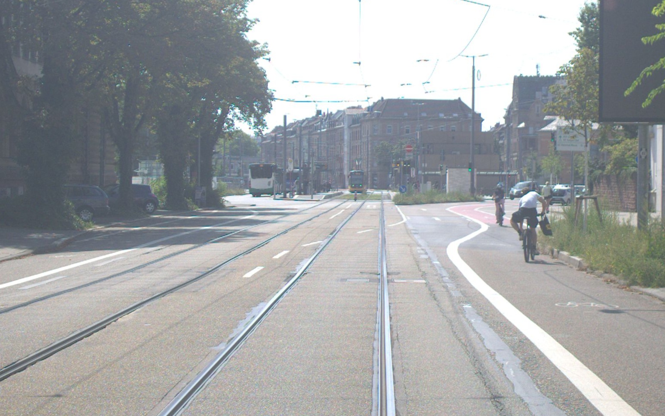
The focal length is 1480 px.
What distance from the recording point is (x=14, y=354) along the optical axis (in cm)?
1332

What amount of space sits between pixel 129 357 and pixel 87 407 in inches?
111

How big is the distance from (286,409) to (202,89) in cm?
5960

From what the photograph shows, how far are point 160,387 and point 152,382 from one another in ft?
1.37

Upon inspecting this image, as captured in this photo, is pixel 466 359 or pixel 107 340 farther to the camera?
pixel 107 340

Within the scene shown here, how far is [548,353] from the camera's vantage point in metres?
13.2

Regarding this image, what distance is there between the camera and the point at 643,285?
23.8 m

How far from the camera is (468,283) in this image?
22.8 m

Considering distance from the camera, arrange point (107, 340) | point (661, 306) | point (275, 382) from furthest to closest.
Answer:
point (661, 306)
point (107, 340)
point (275, 382)

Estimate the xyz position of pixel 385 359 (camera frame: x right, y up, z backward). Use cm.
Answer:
(47, -133, -1307)

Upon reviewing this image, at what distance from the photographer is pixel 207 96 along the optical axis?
259 ft

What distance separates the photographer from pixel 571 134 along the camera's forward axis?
4475 centimetres

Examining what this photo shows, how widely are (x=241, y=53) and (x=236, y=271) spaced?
40607 millimetres

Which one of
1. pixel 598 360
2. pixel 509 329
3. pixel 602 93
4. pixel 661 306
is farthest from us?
pixel 602 93

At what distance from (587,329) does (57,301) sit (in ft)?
22.8

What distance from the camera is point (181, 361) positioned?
42.2ft

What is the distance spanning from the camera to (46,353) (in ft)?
43.9

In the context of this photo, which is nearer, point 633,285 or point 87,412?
point 87,412

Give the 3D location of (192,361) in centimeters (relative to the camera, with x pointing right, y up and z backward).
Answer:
(-122, -132, -1290)

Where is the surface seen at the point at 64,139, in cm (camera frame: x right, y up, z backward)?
(-896, 228, -4952)

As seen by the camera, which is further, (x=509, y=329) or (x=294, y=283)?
(x=294, y=283)

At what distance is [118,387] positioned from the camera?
36.7 ft

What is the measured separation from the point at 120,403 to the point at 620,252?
18.0 meters
